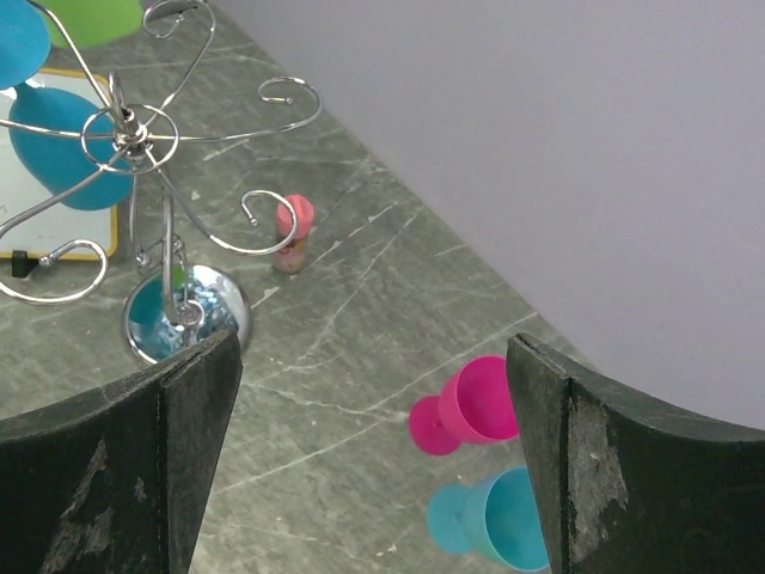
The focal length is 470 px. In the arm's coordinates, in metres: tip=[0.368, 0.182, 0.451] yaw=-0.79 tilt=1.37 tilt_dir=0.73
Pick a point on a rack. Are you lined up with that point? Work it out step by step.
Rack: at (132, 132)
Going straight down, the gripper lands at: (290, 472)
Error right in the image: about -0.135 m
Error up in the image: about 0.161 m
Image right, in the arm's axes = (cos(yaw), sin(yaw)) = (cos(-0.79), sin(-0.79)) = (0.704, -0.710)
Image up, in the arm's axes = (-sin(yaw), cos(yaw)) = (0.710, 0.704)
Move = error right * image right + error up * image up = -0.135 * (0.704, -0.710) + 0.161 * (0.710, 0.704) = (0.019, 0.209) m
Target = tip + move = (0.368, 0.182) + (0.019, 0.209) = (0.387, 0.391) m
Length of the move = sqrt(0.019^2 + 0.209^2) = 0.210 m
Lined up (within 0.02 m)? 0.210 >= 0.02, so no
